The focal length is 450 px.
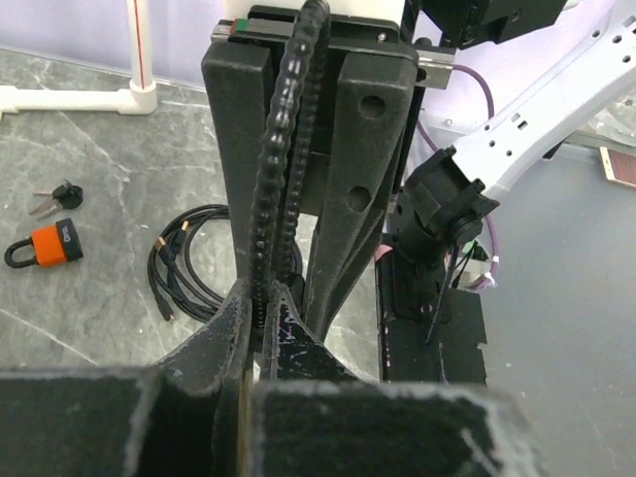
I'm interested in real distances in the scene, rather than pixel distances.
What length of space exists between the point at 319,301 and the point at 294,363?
0.084 meters

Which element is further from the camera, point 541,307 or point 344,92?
point 541,307

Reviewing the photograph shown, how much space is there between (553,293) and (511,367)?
0.139 m

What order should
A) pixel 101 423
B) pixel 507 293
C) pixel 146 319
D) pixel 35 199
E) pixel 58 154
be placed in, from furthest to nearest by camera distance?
pixel 507 293, pixel 58 154, pixel 35 199, pixel 146 319, pixel 101 423

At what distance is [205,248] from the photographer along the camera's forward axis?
50.8cm

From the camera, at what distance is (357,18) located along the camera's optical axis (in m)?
0.141

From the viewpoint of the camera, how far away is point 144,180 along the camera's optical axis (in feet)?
1.772

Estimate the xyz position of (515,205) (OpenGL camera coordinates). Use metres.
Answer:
(0.291, 0.049, -0.680)

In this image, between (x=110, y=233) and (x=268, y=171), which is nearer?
(x=268, y=171)

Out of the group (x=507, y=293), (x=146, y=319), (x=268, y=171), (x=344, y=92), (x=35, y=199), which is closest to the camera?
(x=268, y=171)

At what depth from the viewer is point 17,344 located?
0.397m

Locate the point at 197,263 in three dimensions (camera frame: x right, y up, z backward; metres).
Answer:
(-0.137, -0.028, -0.495)

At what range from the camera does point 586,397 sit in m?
0.522

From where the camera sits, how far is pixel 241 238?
166 millimetres

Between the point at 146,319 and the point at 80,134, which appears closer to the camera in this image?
the point at 146,319

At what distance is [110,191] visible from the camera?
52.0 centimetres

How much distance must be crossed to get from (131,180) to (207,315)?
0.208 m

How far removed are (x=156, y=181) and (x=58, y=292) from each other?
17.8 centimetres

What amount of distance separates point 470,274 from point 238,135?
1.577 ft

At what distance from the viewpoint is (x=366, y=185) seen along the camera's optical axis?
0.495 feet

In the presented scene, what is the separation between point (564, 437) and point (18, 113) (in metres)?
0.754

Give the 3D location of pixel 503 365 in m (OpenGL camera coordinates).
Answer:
(0.209, -0.143, -0.518)

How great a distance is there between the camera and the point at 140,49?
0.517 m
